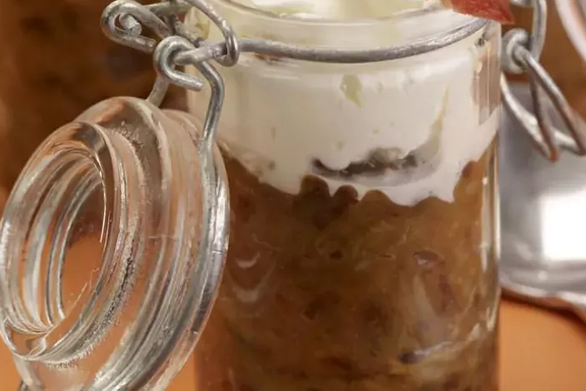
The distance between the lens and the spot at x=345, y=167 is 14 in.
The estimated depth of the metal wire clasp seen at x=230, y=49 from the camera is 13 in.
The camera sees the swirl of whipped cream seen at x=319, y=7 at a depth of 14 in.
